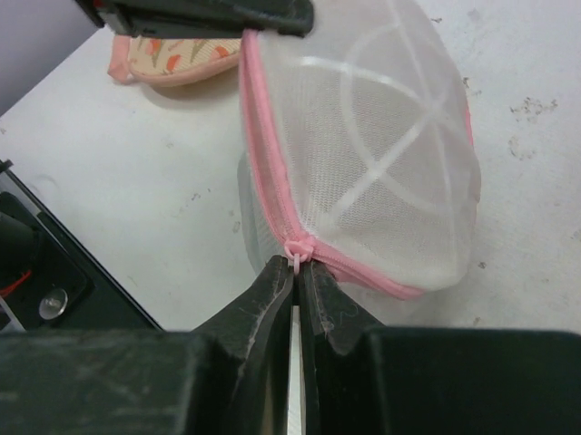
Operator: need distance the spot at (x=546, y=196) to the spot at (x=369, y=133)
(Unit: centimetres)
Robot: 22.0 cm
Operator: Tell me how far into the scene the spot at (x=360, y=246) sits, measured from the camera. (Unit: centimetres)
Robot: 15.3 cm
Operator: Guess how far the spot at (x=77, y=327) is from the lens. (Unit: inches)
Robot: 14.4 in
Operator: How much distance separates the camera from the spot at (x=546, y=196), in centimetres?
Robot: 30.2 cm
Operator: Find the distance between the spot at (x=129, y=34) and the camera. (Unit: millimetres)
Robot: 185 mm
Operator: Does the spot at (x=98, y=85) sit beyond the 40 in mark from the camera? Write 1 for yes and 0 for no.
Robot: 0
